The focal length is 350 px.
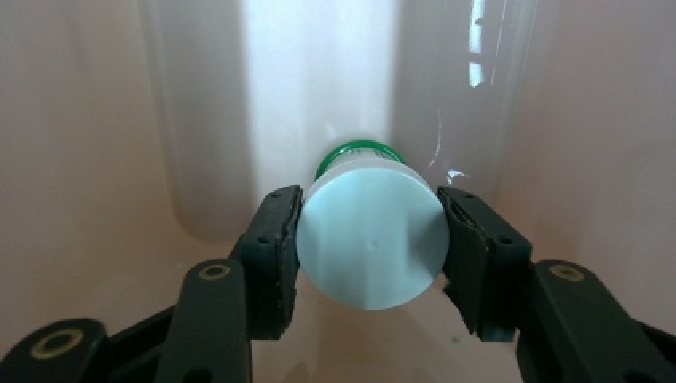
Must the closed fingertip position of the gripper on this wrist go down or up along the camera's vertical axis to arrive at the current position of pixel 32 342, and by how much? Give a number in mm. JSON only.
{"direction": "down", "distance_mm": 17}

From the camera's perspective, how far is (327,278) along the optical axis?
89mm

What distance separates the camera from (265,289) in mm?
74

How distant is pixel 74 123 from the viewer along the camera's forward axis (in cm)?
13.3

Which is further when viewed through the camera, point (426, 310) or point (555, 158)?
point (426, 310)

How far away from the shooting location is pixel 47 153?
13.7cm

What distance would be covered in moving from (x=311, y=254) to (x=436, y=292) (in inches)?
4.23

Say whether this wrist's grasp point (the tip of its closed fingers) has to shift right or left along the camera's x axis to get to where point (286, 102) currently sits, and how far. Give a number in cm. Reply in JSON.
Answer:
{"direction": "left", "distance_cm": 2.9}

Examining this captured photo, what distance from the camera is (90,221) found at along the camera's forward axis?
0.15 m

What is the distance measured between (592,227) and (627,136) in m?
0.04

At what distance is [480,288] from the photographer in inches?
2.85

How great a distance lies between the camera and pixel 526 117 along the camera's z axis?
5.57 inches

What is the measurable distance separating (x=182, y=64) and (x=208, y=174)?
43mm

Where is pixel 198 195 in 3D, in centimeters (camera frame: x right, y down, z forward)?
(-5.9, 0.2, 14.6)

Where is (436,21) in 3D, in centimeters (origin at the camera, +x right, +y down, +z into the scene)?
(3.6, -6.2, 12.7)

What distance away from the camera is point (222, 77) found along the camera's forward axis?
130 mm

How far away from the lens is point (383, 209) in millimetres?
84

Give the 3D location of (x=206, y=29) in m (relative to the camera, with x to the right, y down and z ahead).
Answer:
(-0.047, -0.058, 0.124)

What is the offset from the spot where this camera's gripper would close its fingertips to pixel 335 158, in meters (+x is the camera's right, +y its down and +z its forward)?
(-0.010, -0.019, 0.027)

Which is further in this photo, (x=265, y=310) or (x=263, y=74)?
(x=263, y=74)

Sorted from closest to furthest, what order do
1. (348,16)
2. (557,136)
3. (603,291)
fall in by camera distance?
(603,291) < (348,16) < (557,136)

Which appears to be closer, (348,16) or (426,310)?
(348,16)

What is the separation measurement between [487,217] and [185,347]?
0.222 feet

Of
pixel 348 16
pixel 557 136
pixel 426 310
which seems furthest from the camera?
pixel 426 310

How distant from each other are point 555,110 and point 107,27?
17.4 centimetres

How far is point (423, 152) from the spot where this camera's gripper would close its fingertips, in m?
0.05
